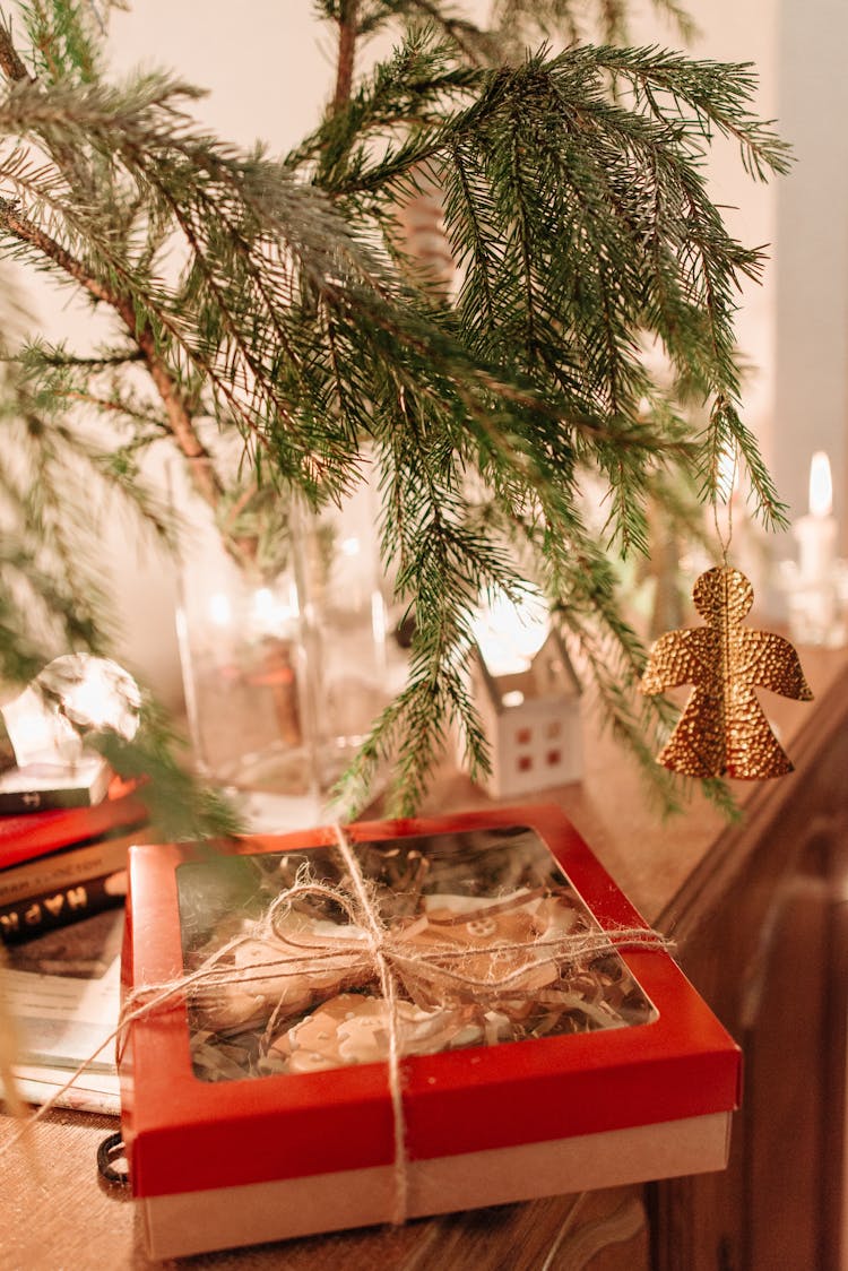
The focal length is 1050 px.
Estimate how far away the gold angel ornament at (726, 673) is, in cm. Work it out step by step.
Opposite edges: (726, 566), (726, 778)
Real size ≈ 11.9 cm
Size in the image = 778 - 566 = 212 px
Depth = focal length × real size / size in the image = 1050 × 11.9 / 212 = 58.9 cm
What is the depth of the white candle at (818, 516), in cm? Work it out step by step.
Opposite edges: (817, 451), (817, 581)
Real size ≈ 14.8 cm
Size in the image = 581 - 451 = 130 px
Depth = focal length × real size / size in the image = 1050 × 14.8 / 130 = 119.5 cm
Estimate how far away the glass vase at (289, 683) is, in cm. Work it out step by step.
Opposite edges: (293, 499), (293, 828)
Real size ≈ 27.1 cm
Size in the image = 828 - 499 = 329 px
Depth = focal length × real size / size in the image = 1050 × 27.1 / 329 = 86.5 cm
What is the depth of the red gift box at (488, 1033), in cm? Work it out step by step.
Opposite edges: (123, 1130), (730, 1036)
Real size ≈ 24.1 cm
Size in the image = √((730 - 123)² + (1130 - 1036)²) = 614 px
Depth = focal length × real size / size in the image = 1050 × 24.1 / 614 = 41.2 cm
